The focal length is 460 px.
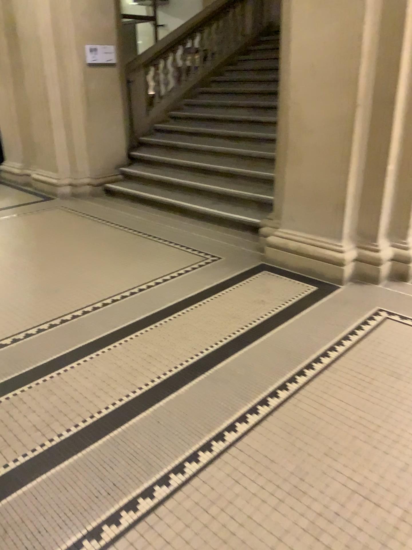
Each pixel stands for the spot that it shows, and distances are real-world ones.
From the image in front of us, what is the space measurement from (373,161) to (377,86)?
1.62 feet

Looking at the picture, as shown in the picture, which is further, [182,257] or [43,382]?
[182,257]

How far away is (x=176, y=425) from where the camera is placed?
6.70 feet

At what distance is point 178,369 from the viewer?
245 cm

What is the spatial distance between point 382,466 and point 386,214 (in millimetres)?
1986

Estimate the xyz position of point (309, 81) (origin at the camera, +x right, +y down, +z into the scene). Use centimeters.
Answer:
(73, -131, 319)

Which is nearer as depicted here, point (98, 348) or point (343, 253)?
point (98, 348)

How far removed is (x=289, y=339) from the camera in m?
2.71

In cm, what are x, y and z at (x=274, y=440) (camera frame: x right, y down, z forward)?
(30, 74, 196)

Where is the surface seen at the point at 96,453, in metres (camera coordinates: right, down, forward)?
(-0.45, 0.77, 1.90)

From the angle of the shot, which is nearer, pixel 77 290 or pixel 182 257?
pixel 77 290

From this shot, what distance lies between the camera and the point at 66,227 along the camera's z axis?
15.8 ft

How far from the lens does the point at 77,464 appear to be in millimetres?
1840

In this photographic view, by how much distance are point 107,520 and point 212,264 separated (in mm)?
2449

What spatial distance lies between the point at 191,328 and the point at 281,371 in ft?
2.26

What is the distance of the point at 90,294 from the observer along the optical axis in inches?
131

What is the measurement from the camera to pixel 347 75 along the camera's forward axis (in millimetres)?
3051

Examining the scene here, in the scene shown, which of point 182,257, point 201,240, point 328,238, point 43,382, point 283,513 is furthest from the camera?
point 201,240

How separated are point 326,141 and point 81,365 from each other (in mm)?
2232

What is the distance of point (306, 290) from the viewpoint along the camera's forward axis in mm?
3334

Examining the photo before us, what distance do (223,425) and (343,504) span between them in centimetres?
59

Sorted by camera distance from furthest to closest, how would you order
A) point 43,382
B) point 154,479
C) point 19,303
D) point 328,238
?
1. point 328,238
2. point 19,303
3. point 43,382
4. point 154,479

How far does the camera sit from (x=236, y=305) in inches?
123
